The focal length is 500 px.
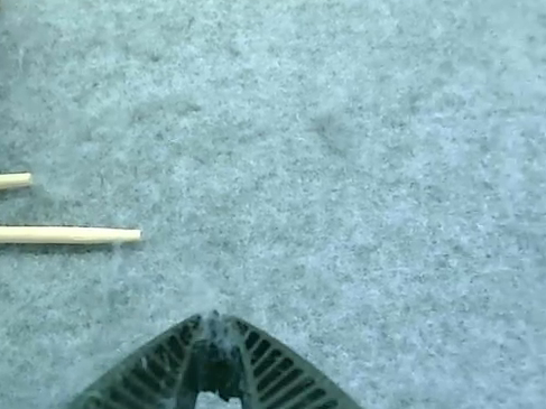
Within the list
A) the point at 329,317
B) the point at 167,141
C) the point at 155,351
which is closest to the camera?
the point at 155,351

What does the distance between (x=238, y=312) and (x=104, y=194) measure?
0.208ft

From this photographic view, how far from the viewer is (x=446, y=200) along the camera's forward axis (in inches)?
7.68

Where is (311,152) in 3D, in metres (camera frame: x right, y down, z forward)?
(0.015, -0.020, 0.197)

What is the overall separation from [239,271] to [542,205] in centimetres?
12.0

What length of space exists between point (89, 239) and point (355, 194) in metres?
0.097

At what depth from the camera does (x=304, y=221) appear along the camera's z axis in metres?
0.183

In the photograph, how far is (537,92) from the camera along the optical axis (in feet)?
0.737

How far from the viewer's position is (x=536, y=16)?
0.246m

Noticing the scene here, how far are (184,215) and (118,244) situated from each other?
0.081 feet

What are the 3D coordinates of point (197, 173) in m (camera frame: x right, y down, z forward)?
(-0.028, -0.012, 0.187)

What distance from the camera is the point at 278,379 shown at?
103 mm

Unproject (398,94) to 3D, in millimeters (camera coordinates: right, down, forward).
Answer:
(52, -45, 215)

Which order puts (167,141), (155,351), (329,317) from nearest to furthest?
1. (155,351)
2. (329,317)
3. (167,141)

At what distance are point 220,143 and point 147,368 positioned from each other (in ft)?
0.352

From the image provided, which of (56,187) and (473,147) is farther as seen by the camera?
(473,147)

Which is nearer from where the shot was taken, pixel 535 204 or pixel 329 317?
pixel 329 317

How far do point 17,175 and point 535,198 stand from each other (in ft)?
0.627

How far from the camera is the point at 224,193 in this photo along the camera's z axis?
0.605 ft

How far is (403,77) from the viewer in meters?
0.219

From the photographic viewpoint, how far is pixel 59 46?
204 mm

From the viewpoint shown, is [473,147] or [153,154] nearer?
[153,154]

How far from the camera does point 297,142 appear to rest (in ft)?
0.650
